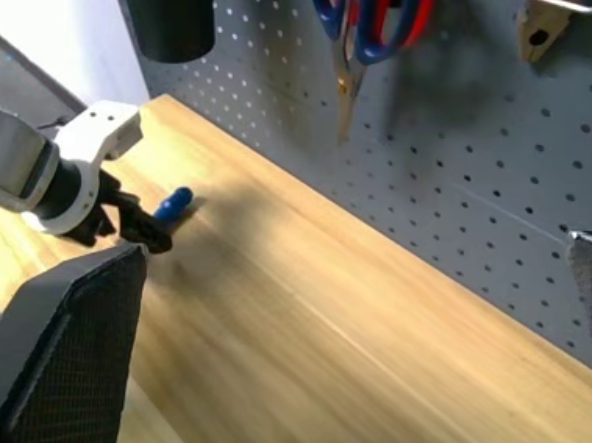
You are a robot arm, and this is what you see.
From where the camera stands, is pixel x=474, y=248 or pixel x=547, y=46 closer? Pixel x=547, y=46.
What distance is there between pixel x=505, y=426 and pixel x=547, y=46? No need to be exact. 24cm.
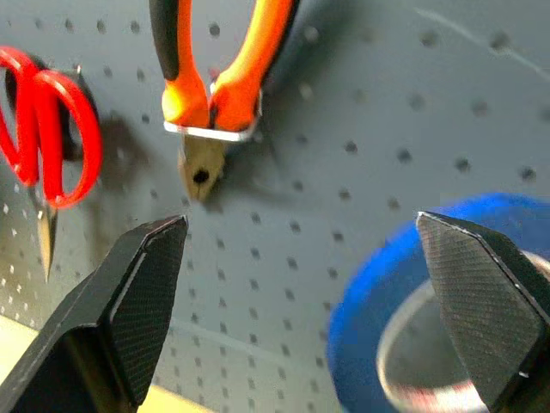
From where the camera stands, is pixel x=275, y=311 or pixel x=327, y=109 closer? Pixel x=327, y=109.
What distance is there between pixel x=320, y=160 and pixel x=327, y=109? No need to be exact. 3cm.
